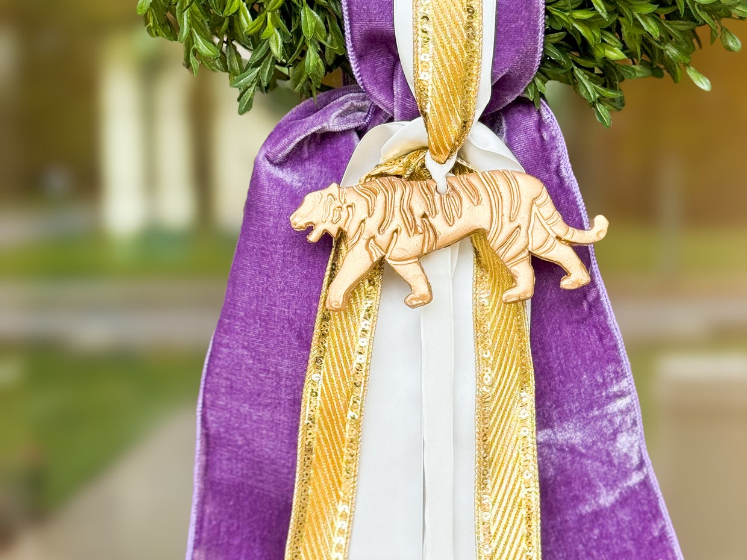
Measure longest side of the gold tiger ornament. (Unit: centimeters)

15.9 centimetres

How far apart, point to point, are the gold tiger ornament at <445, 224> and the gold sequin trim ribbon at <493, 448> (centimeters)?

12.1 centimetres

